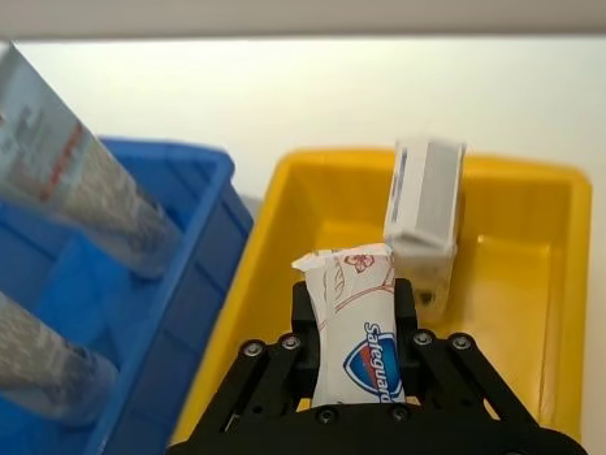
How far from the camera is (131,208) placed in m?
0.337

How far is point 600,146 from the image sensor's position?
14.31 inches

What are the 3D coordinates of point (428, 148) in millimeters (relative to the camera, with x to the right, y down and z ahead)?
(61, -38, 247)

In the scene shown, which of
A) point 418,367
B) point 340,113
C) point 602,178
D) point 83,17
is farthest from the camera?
point 83,17

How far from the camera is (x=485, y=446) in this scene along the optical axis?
106mm

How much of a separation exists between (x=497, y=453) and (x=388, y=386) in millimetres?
46

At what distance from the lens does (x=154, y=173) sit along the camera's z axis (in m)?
0.380

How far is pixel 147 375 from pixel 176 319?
3.7 centimetres

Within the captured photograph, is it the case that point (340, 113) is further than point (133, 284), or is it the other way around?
point (340, 113)

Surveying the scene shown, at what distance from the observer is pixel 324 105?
45.5cm

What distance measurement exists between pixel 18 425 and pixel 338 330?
311 mm

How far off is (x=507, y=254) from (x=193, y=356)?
0.707ft

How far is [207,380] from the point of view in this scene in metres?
0.267

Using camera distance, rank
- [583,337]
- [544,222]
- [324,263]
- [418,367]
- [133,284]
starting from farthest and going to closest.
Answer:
[133,284] > [544,222] > [583,337] > [324,263] > [418,367]

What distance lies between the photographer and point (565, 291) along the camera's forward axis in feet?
0.779

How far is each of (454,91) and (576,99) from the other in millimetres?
95

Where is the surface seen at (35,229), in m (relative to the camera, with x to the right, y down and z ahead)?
(-0.212, 0.002, 0.418)

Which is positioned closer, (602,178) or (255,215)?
(602,178)

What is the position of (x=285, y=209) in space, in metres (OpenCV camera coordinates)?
(-0.011, -0.011, 0.325)

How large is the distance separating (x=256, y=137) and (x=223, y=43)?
14.6cm

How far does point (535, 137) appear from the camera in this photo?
38.1 cm

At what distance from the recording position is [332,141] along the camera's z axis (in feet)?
1.416

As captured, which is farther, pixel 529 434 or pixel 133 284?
pixel 133 284
